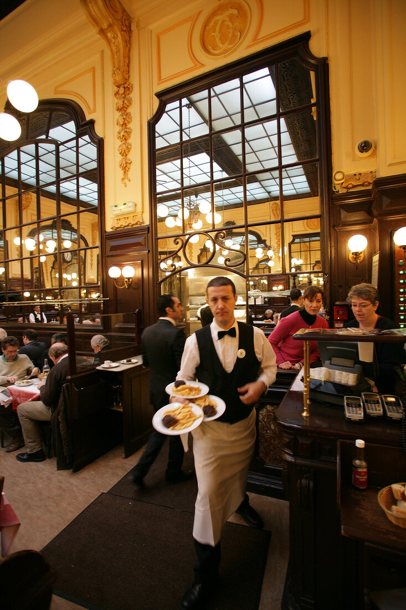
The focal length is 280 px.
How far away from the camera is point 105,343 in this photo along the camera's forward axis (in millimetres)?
3994

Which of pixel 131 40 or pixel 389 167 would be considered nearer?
pixel 389 167

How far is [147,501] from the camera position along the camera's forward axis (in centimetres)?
272

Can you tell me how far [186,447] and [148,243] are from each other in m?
3.83

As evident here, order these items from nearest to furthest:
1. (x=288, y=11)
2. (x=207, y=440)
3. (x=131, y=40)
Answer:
(x=207, y=440) < (x=288, y=11) < (x=131, y=40)

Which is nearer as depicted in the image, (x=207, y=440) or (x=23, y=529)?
(x=207, y=440)

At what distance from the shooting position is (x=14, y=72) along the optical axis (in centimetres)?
662

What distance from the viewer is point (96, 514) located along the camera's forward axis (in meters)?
2.54

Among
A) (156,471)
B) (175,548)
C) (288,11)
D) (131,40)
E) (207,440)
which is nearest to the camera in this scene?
(207,440)

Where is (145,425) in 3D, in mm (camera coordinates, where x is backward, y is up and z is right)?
(-3951, -1689, -811)

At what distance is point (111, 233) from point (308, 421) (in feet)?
16.2

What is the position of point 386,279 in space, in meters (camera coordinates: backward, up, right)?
(-3.30, 0.30, 2.16)

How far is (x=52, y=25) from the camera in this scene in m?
5.84

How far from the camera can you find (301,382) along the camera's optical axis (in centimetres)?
211

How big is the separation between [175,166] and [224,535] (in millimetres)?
9062

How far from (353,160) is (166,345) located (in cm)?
334

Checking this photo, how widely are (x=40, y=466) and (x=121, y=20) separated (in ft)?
23.7

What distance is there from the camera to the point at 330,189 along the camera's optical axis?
12.3 ft

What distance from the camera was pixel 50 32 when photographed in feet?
19.3

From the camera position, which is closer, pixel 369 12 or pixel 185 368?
pixel 185 368

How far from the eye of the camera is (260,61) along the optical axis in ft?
14.1

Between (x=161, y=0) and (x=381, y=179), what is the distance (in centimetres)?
506

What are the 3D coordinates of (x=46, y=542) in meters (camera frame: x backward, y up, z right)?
(-2.27, -1.92, -1.27)
